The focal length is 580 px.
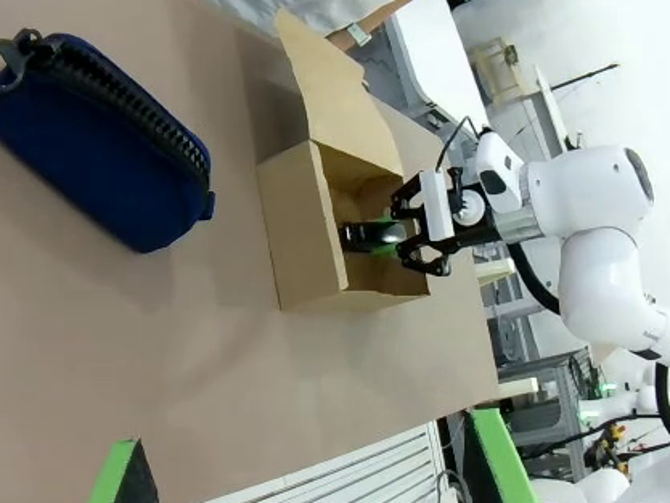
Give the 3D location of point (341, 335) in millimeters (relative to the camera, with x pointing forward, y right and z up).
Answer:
(761, 9, -109)

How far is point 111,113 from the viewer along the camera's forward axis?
0.417 meters

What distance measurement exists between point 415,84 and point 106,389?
3.587ft

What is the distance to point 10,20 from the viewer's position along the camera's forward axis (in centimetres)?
44.7

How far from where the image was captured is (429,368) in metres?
0.957

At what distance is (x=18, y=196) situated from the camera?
0.420 m

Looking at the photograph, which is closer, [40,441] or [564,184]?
[40,441]

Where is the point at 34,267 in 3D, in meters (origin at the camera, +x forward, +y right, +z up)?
(0.416, -0.235, -0.011)

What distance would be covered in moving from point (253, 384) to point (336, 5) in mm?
611

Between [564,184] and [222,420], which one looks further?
[564,184]

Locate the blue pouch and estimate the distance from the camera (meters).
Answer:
(95, 145), 0.433 meters

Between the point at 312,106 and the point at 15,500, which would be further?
the point at 312,106

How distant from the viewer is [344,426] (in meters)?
0.707

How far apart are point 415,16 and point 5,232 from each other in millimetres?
1329

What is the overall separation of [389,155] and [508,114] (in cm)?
361.5

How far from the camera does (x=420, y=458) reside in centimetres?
111.9

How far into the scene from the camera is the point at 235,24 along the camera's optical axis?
755 mm

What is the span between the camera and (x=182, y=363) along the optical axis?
1.712 ft
